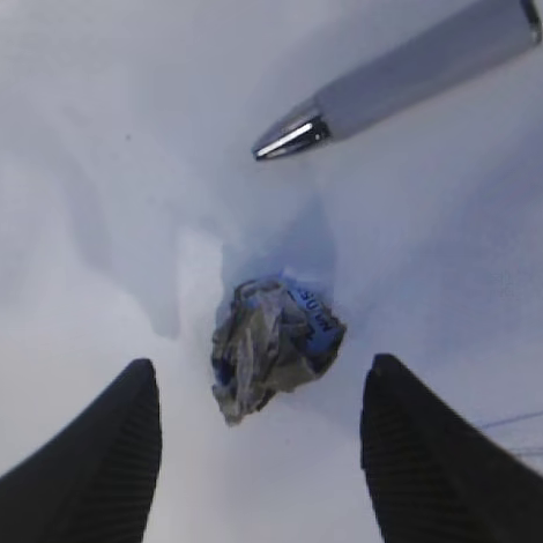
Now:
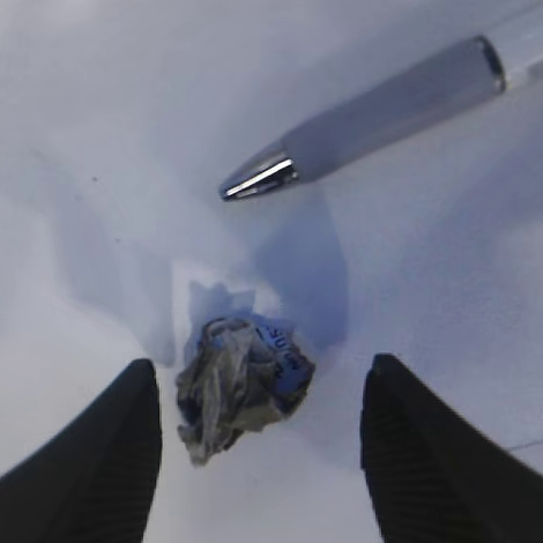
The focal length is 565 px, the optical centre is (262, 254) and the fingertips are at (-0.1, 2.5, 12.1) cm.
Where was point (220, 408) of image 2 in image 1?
[252, 368]
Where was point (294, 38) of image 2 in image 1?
out of view
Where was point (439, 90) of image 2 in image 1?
[475, 43]
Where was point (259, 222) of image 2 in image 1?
[289, 183]
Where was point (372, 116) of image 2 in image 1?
[406, 71]
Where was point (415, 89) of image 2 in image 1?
[450, 42]
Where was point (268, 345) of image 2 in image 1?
[299, 306]
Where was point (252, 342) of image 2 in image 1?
[284, 303]
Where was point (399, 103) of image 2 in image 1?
[433, 57]
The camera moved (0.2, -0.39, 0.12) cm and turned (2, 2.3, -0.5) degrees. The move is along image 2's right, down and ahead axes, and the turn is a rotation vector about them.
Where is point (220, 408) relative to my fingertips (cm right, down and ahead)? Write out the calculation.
In image 1: (252, 368)
Lens distortion: small
With the camera's turn undone = (252, 368) rotated by (-2, -2.3, 0.5) degrees = (228, 389)
Shift in y = 389 - 408 = -19 px
Pixels from centre = 389 - 254 = 135 px
Depth = (focal length * move down - pixels from centre * move ahead) / shift = (565 * (-0.39) - 135 * 0.12) / (-19) = (-220.35 - 16.2) / (-19) = -236.55 / (-19) = 12.5 cm
Right of the camera = (x - centre x) * depth / focal length = (220 - 262) * 12.5 / 565 = -0.9 cm
Down from the camera = (y - centre y) * depth / focal length = (408 - 254) * 12.5 / 565 = 3.4 cm
Offset = (right, down, depth) - fingertips = (-0.9, 3.4, 12.5) - (-0.1, 2.5, 12.1) = (-0.8, 0.9, 0.4) cm
Between the fingers? yes
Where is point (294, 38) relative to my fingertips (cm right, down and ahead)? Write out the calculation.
In image 1: out of view, so can't triangulate
Depth by eye ≈ 10.9 cm
Right of the camera = (x - centre x) * depth / focal length = (294 - 262) * 10.9 / 565 = 0.6 cm
Down from the camera = (y - centre y) * depth / focal length = (38 - 254) * 10.9 / 565 = -4.2 cm
Offset = (right, down, depth) - fingertips = (0.6, -4.2, 10.9) - (-0.1, 2.5, 12.1) = (0.7, -6.7, -1.2) cm
Between the fingers? no
